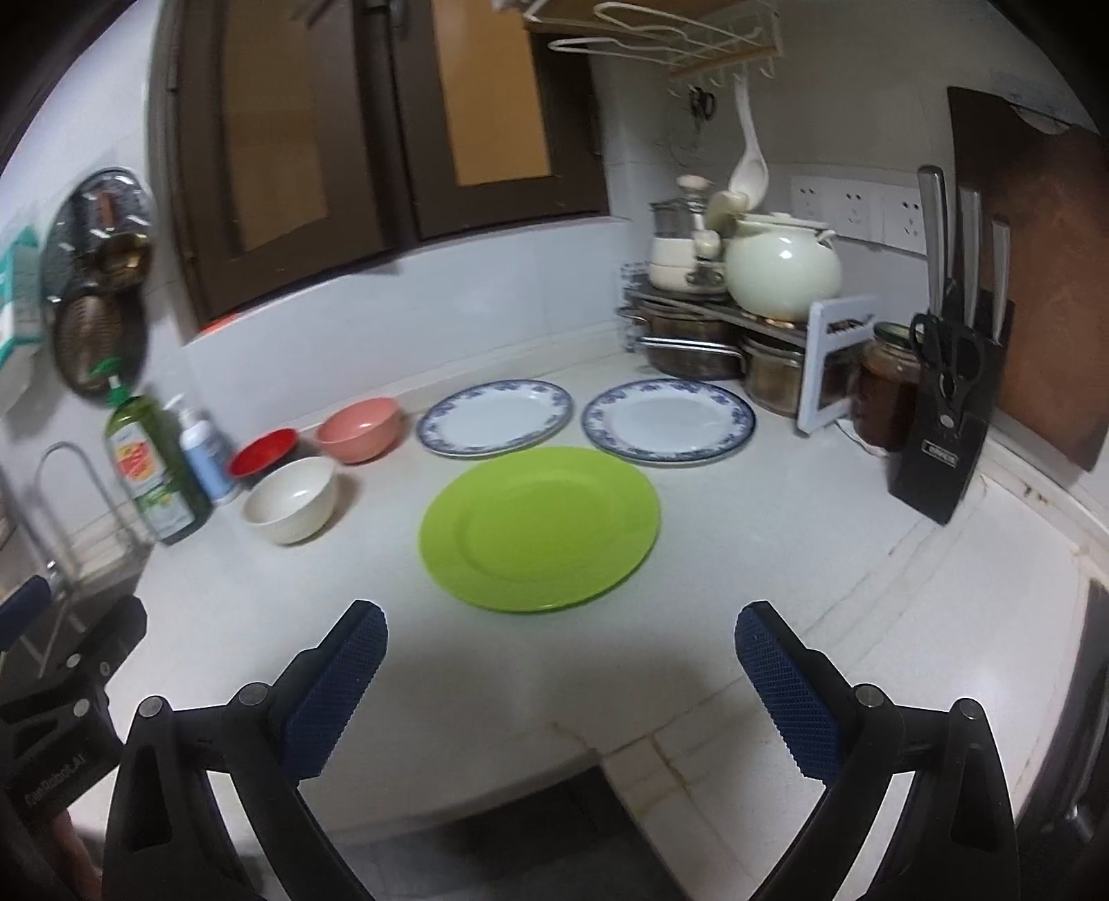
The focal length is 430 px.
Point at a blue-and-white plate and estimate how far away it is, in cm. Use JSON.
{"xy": [656, 421], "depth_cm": 53.4}
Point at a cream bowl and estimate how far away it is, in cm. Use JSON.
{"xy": [290, 520], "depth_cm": 37.6}
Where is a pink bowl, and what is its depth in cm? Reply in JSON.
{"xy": [352, 439], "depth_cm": 49.6}
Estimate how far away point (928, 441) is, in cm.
30.2
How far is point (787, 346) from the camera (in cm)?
45.3
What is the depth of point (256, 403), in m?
0.53
